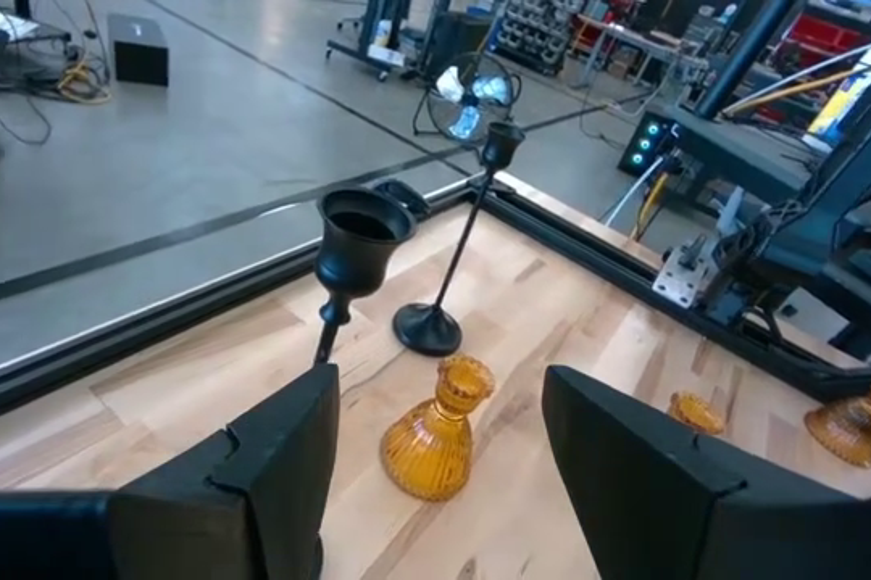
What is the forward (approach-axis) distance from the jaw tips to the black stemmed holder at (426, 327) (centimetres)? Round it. about 35 centimetres
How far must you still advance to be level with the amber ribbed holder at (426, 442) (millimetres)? about 206 millimetres
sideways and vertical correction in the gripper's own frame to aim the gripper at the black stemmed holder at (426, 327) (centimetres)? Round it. right: 2 centimetres, then down: 14 centimetres
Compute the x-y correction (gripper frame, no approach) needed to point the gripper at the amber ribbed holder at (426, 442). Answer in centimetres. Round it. right: 1 centimetre, then down: 16 centimetres
